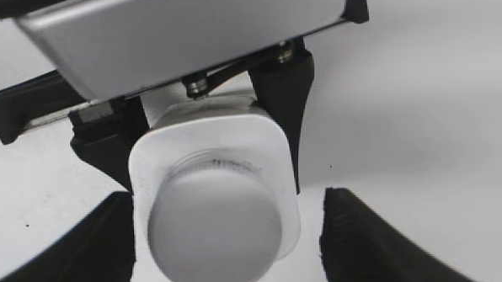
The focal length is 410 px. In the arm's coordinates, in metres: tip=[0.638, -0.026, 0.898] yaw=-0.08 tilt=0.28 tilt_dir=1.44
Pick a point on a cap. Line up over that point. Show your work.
Cap: at (216, 239)
Spot straight below the gripper: (230, 221)
Error right in the picture: about -0.005 m
Error up in the picture: about -0.004 m
Picture right, in the arm's axes = (cos(yaw), sin(yaw)) = (cos(-0.08), sin(-0.08)) = (0.997, -0.080)
Picture up, in the arm's axes = (-sin(yaw), cos(yaw)) = (0.080, 0.997)
Move = error right * picture right + error up * picture up = -0.005 * (0.997, -0.080) + (-0.004) * (0.080, 0.997) = (-0.005, -0.004) m
New position = tip + move = (0.638, -0.026) + (-0.005, -0.004) = (0.633, -0.030) m
Length of the move = sqrt((-0.005)^2 + (-0.004)^2) = 0.006 m
Lined up before moving (within 0.02 m)? 0.006 < 0.02, so yes
